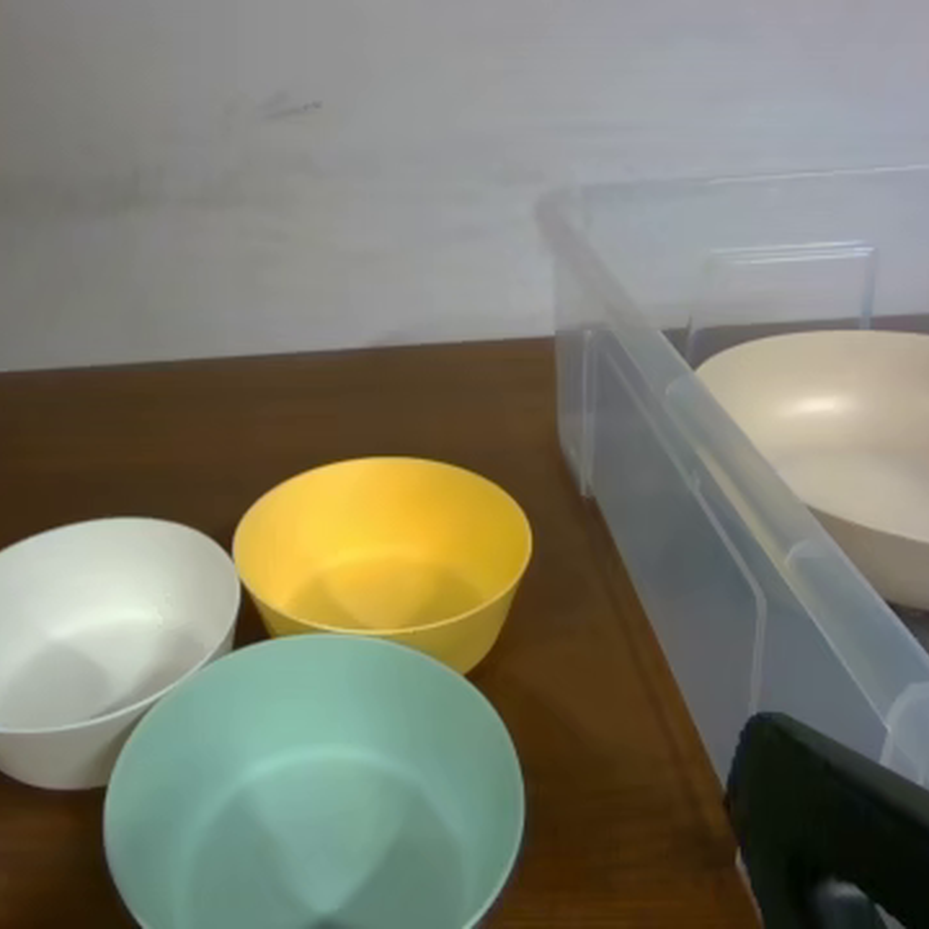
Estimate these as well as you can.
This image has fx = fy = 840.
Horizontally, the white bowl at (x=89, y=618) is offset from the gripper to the left.
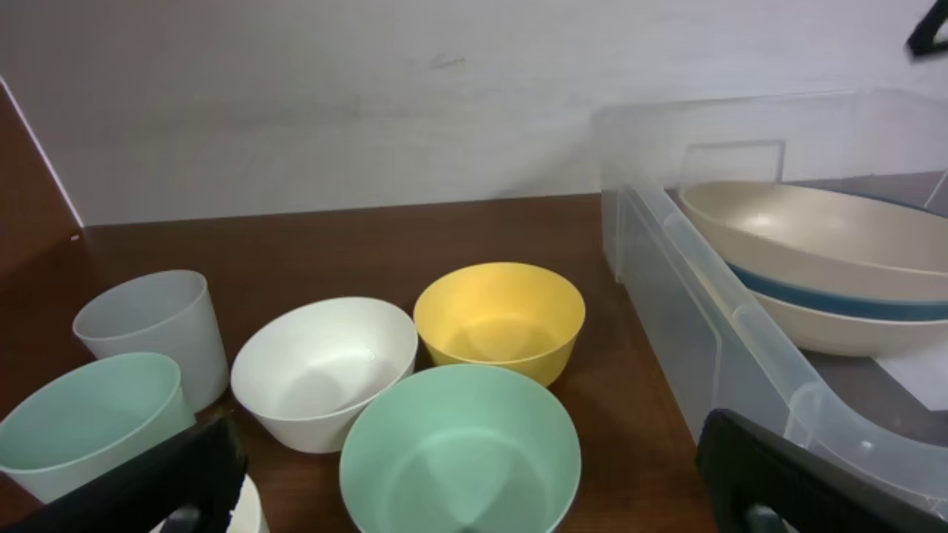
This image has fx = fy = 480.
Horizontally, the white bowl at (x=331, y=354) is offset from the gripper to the left.
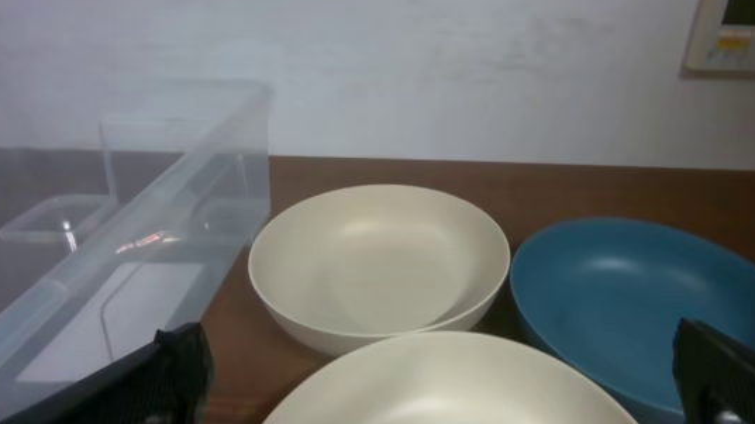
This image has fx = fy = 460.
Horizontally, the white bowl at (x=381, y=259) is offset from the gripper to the left.
